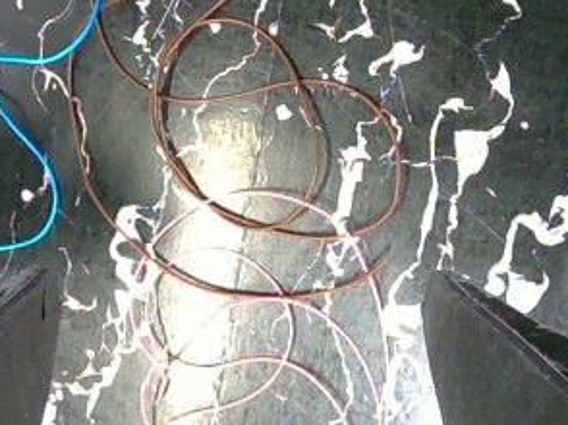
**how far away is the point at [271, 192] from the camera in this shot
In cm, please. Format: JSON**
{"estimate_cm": 33.3}

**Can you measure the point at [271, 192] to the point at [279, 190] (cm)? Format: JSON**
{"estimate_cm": 0.4}

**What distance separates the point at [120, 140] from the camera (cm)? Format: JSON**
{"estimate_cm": 35.0}

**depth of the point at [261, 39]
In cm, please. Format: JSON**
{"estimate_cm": 32.6}

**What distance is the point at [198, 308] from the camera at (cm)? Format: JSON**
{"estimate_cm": 35.0}

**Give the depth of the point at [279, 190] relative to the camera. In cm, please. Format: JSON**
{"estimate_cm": 33.2}

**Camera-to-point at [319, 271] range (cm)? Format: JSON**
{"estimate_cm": 33.2}

